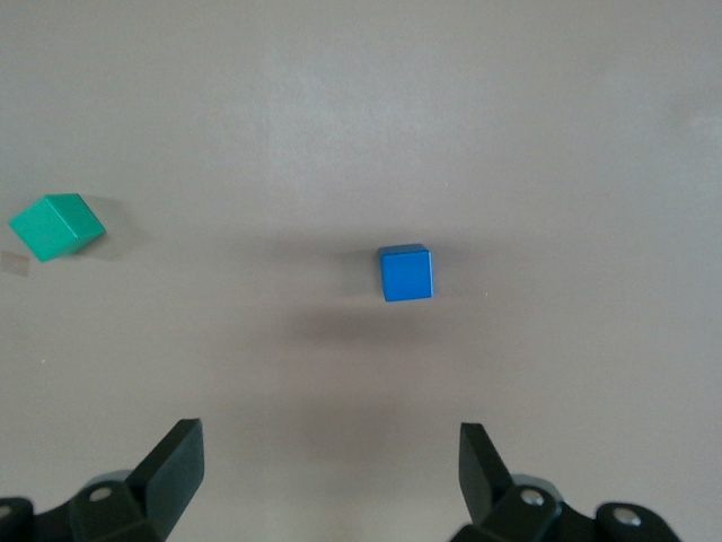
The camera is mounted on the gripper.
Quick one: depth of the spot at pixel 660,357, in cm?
52.5 centimeters

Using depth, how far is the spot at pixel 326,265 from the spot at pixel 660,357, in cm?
41.8 centimeters

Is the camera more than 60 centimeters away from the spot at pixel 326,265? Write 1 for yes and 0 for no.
0

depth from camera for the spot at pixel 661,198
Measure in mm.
481 millimeters

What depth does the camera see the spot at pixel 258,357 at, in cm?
51.2 centimeters

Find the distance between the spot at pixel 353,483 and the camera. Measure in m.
0.553 meters

